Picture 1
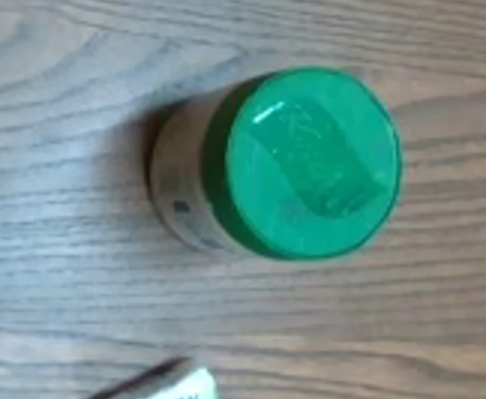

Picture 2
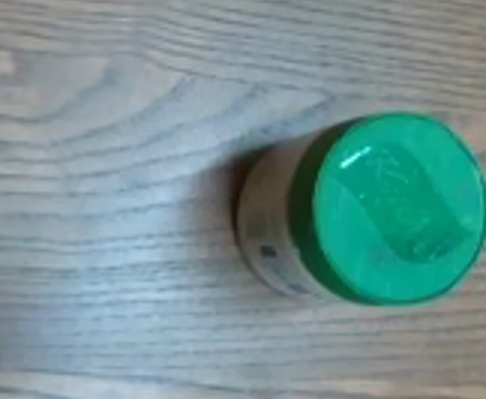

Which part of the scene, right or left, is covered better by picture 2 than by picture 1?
Left
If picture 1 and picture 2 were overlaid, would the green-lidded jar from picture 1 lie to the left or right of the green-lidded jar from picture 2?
Left
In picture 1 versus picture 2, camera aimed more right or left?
Right
